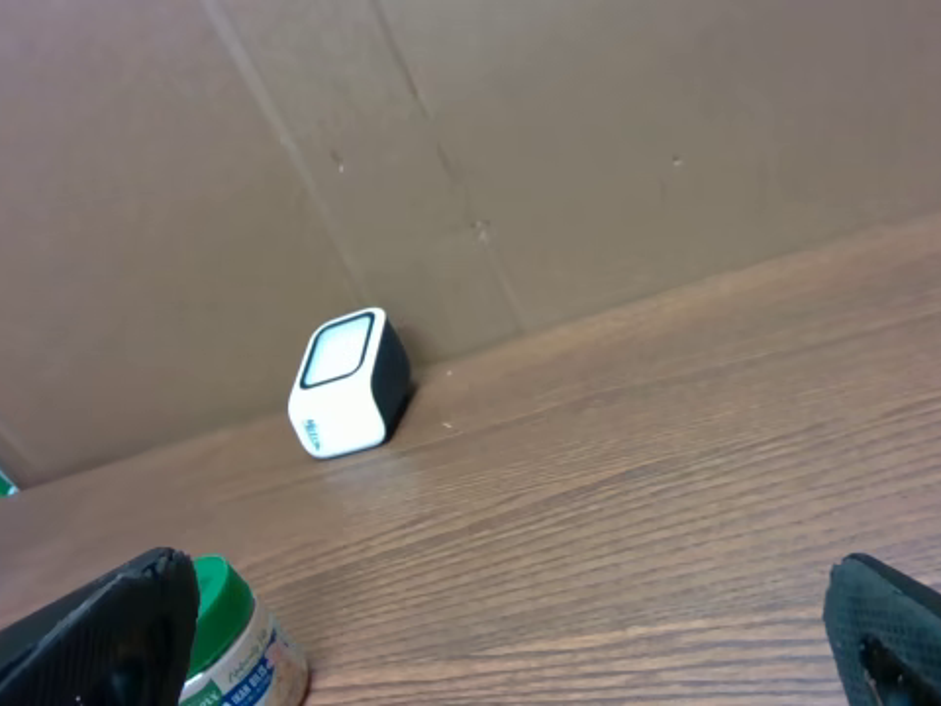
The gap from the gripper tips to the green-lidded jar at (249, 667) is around 283 millimeters.
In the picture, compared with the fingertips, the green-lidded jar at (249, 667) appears lower.
